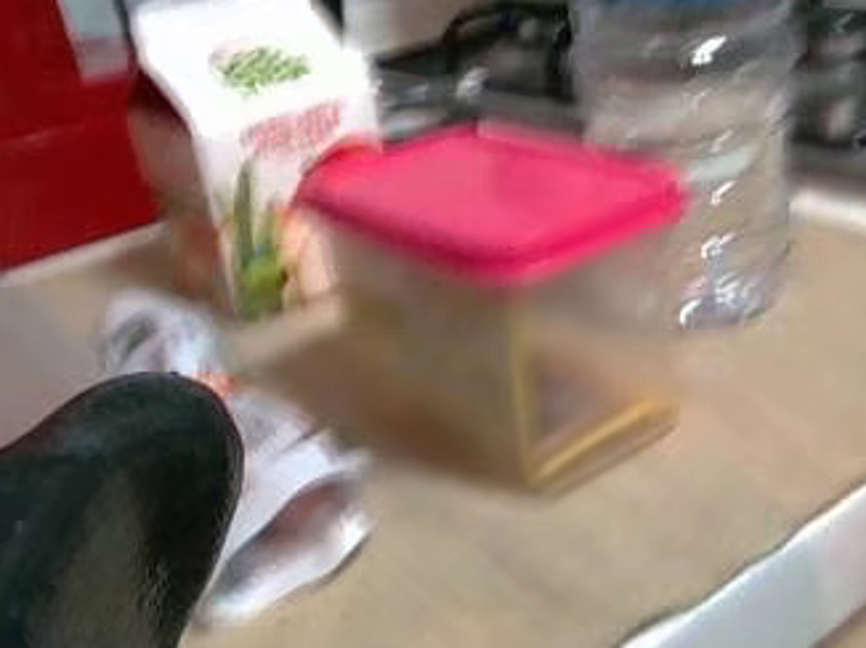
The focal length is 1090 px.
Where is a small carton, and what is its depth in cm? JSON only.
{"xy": [251, 91], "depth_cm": 36.0}
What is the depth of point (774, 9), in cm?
29.0
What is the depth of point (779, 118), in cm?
31.6
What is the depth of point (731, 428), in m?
0.288
